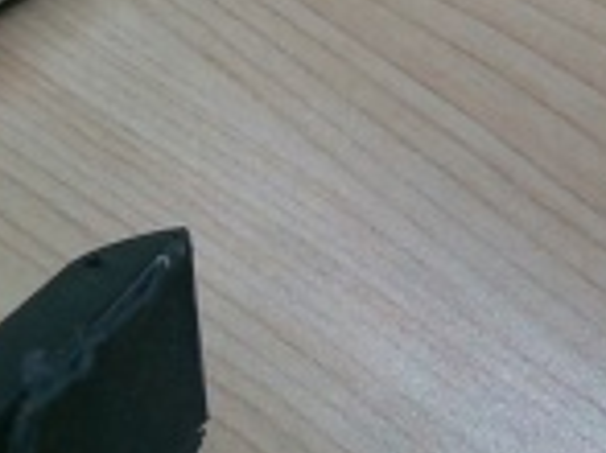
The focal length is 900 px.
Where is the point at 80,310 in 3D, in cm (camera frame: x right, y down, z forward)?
(-1.9, 0.7, 8.2)

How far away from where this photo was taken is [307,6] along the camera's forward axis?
16.8 centimetres

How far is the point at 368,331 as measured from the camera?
0.429ft

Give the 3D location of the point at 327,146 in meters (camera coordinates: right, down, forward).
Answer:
(0.005, -0.013, 0.150)

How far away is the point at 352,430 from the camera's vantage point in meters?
0.124

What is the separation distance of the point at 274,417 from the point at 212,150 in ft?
0.160

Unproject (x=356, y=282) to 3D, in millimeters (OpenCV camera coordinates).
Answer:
(9, 8, 136)

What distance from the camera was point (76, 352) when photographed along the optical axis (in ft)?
0.251

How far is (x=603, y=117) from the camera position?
14.3 centimetres

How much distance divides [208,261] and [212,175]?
0.053 feet

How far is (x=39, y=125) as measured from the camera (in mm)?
163

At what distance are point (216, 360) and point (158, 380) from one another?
45 mm

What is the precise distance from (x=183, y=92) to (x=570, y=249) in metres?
0.073

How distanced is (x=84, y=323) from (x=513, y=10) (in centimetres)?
10.8

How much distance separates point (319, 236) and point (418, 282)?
0.018 meters

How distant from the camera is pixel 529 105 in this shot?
0.147m

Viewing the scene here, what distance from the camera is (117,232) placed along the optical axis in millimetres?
148

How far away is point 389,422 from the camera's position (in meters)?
0.123
